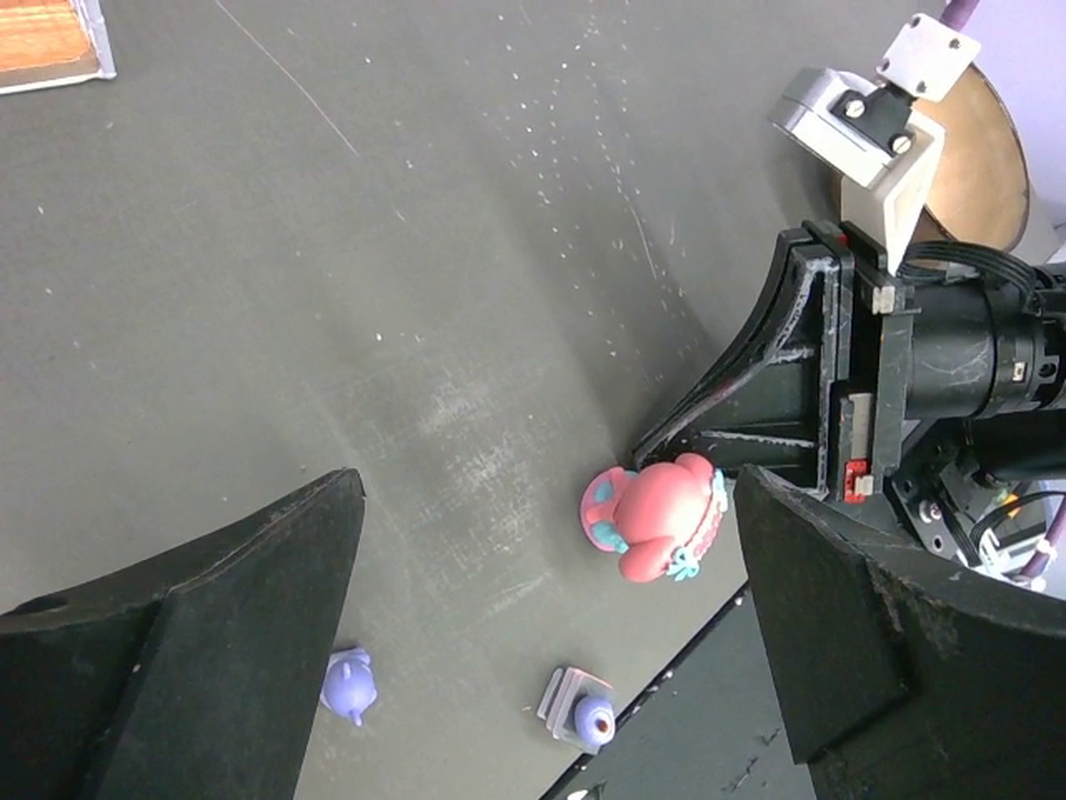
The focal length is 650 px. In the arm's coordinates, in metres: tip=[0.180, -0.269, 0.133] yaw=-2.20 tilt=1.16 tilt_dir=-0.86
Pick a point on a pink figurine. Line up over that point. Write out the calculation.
Pink figurine: pixel (657, 515)
Going straight down, the gripper lands at: (402, 514)
Error right in the image: about 0.087 m
Error up in the image: about 0.000 m
Image right, in the arm's axes = (cos(yaw), sin(yaw)) = (cos(-2.20), sin(-2.20)) = (-0.589, -0.808)
Image up, in the arm's axes = (-sin(yaw), cos(yaw)) = (0.808, -0.589)
Move = error right * image right + error up * image up = 0.087 * (-0.589, -0.808) + 0.000 * (0.808, -0.589) = (-0.051, -0.070) m
Target = tip + move = (0.180, -0.269) + (-0.051, -0.070) = (0.129, -0.339) m
Distance to move = sqrt((-0.051)^2 + (-0.070)^2) = 0.087 m
Lined up to begin with (within 0.02 m)? 0.087 >= 0.02, so no
